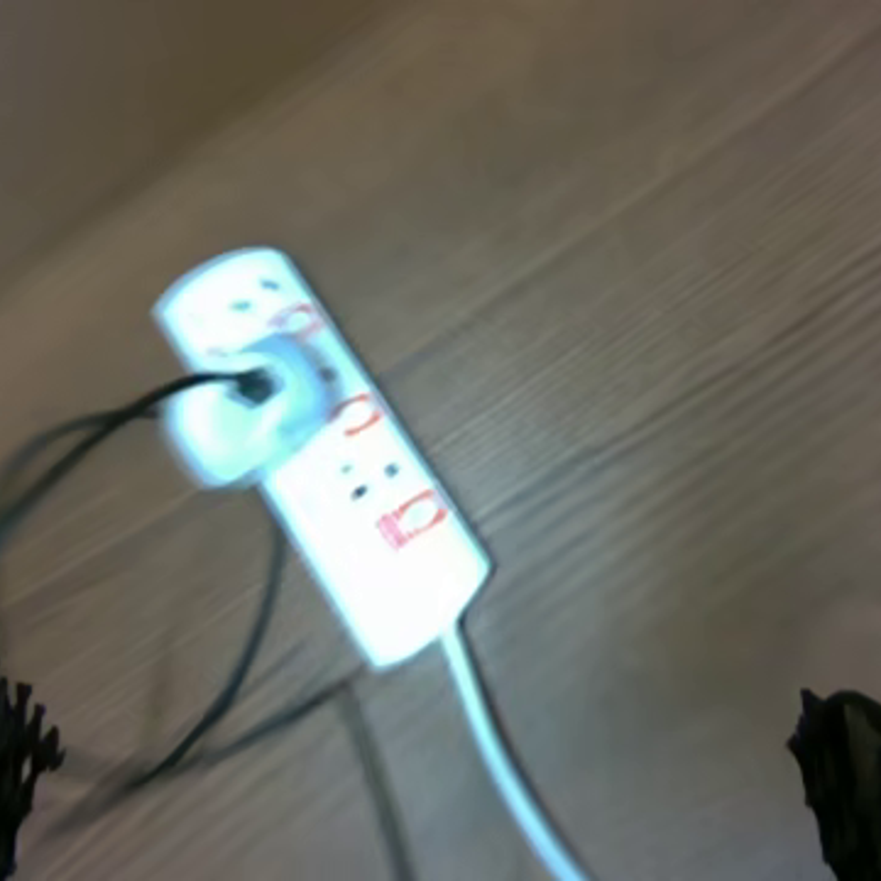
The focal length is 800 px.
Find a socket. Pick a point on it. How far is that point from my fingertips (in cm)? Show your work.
Where the fingertips would meet: pixel (429, 728), depth: about 9.5 cm
Socket: pixel (358, 500), depth: about 36.1 cm
Forward = object depth - fingertip depth = 36.1 - 9.5 = 26.6 cm
Right of the fingertips: about -3.3 cm
Down from the fingertips: about -0.6 cm
Distance = sqrt(forward^2 + right^2 + down^2) = sqrt(26.6^2 + (-3.3)^2 + (-0.6)^2) = 26.8 cm
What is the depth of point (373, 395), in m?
0.37
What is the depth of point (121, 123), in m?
0.39
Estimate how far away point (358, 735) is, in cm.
37.0
